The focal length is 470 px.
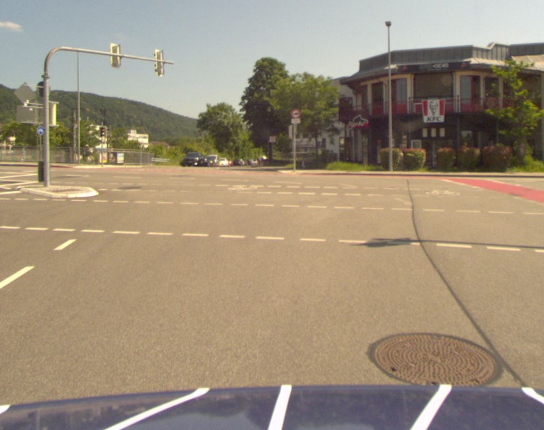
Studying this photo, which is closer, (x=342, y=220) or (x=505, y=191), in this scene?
(x=342, y=220)

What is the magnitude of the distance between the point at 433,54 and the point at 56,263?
1258 inches

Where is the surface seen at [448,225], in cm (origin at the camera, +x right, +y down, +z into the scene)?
(352, 19, 932)

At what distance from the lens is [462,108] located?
102 feet

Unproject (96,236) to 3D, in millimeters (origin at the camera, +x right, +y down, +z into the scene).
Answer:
(-3332, 371, 9240)

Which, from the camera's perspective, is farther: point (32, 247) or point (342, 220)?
point (342, 220)

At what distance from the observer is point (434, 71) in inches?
1255

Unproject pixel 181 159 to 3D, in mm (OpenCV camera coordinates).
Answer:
(-9809, -6218, 51787)

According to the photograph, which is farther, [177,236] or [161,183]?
[161,183]

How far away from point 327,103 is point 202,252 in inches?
1157

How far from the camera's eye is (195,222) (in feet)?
34.1

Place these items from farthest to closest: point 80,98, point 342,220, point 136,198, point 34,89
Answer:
1. point 80,98
2. point 34,89
3. point 136,198
4. point 342,220

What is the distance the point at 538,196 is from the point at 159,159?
37342mm

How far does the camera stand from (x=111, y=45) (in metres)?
20.0

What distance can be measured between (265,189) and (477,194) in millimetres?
7207

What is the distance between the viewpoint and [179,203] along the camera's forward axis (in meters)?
13.8

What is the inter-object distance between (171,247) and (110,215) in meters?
4.43

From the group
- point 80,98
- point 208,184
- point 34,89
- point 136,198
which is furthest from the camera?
point 80,98

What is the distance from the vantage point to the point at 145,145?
49387 mm

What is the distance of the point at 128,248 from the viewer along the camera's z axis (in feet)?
26.4

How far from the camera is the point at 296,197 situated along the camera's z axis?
14622 millimetres

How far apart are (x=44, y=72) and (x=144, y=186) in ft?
18.3

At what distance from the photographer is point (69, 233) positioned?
9578 millimetres
